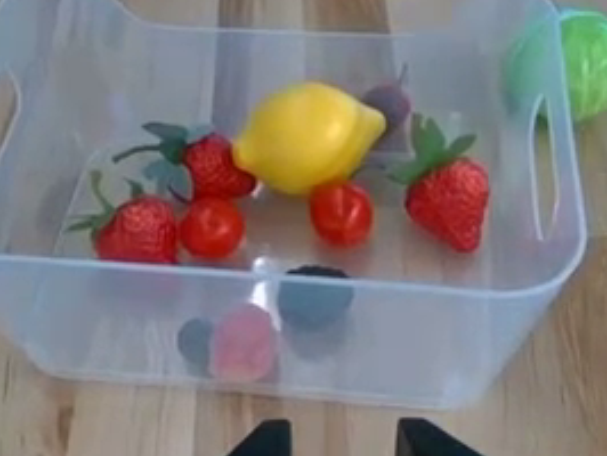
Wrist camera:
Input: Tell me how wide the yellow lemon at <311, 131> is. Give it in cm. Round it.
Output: 4 cm
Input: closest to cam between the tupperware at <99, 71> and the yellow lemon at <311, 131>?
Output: The yellow lemon
